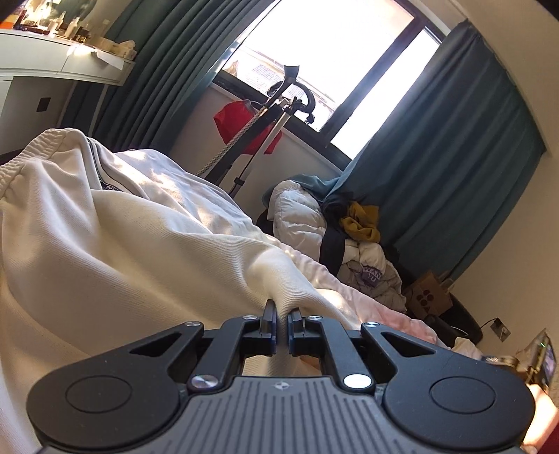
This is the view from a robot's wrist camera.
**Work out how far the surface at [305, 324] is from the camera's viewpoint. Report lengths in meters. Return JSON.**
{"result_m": 0.11}

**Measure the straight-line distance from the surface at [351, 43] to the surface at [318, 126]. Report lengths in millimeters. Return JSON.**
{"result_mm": 690}

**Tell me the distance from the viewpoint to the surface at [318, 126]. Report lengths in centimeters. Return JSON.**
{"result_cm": 162}

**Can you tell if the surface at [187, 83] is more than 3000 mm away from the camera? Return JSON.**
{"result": false}

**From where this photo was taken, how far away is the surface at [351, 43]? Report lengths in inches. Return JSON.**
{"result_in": 54}

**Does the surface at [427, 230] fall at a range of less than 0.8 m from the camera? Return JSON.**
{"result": false}

